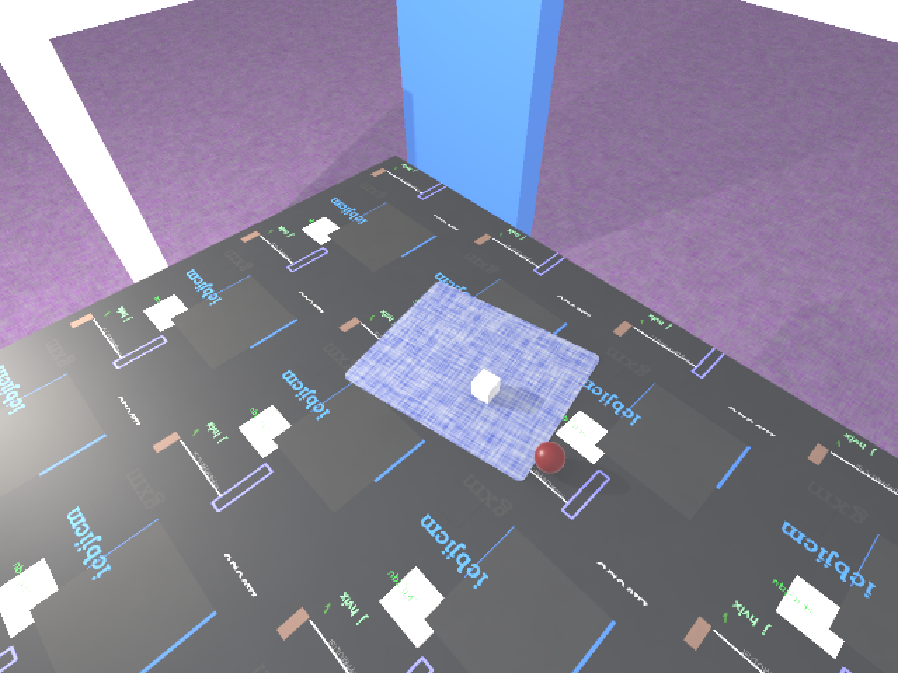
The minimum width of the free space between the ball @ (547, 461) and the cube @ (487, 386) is 9.9 cm.
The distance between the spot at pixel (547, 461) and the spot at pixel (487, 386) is 13.6 cm.
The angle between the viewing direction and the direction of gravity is 41°.
